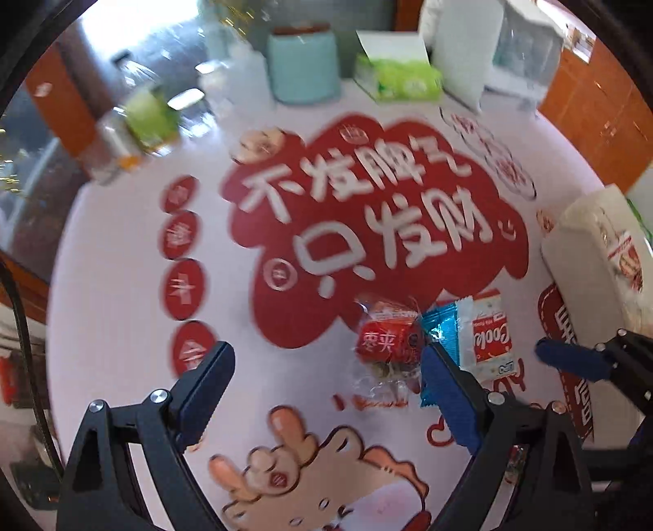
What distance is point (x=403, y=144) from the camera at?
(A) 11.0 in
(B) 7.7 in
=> (A)
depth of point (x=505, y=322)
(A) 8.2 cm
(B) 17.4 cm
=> (B)
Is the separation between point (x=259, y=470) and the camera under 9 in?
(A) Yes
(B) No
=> (A)
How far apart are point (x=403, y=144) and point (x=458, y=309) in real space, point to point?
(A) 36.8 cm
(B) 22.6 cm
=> (B)
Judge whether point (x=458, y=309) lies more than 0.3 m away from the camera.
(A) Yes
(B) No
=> (B)
